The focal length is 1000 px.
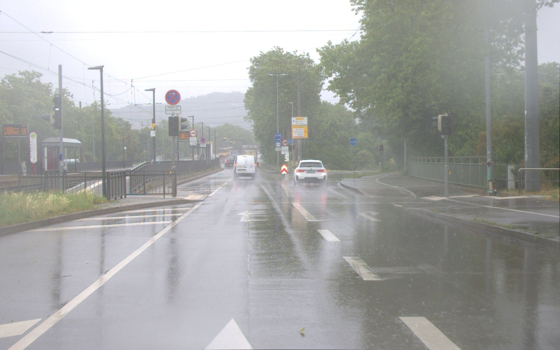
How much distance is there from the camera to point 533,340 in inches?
337

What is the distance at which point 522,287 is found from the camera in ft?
120

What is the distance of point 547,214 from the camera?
23653mm

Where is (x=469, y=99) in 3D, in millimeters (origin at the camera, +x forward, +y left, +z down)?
(64400, -12336, -4593)

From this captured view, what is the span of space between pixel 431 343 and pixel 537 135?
2676 centimetres

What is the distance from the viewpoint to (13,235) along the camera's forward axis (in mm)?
19036

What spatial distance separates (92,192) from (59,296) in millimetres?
19208

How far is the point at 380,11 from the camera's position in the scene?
64749mm

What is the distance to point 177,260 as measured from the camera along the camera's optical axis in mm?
38066

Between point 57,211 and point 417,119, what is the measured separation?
4435 cm

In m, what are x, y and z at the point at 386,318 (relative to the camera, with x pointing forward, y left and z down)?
(9.78, -1.06, 1.42)

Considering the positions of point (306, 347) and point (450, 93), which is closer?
point (306, 347)

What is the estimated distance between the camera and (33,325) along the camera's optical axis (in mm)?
9091

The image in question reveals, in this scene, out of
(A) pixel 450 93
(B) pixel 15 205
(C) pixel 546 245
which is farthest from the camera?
(A) pixel 450 93

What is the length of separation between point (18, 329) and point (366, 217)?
2610 inches

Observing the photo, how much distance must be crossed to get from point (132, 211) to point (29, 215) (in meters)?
7.26

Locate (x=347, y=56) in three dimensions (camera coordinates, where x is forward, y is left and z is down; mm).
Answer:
(66349, -4592, -7564)

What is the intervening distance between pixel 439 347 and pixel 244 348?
1.63 metres

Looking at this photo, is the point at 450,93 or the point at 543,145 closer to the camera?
the point at 543,145

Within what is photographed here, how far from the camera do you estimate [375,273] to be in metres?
13.8

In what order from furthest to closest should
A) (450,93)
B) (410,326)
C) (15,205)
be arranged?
(450,93) → (15,205) → (410,326)

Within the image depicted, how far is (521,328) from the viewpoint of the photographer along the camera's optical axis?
30.0 feet

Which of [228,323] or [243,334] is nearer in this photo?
[243,334]
